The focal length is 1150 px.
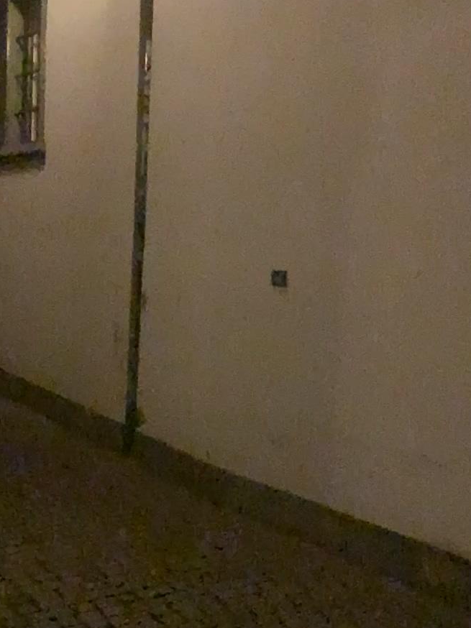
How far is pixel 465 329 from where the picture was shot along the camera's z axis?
455 centimetres

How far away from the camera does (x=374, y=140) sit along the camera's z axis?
4.97 meters

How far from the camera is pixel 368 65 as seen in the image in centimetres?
499

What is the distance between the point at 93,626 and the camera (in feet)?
14.0

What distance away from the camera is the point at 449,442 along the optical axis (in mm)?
4627
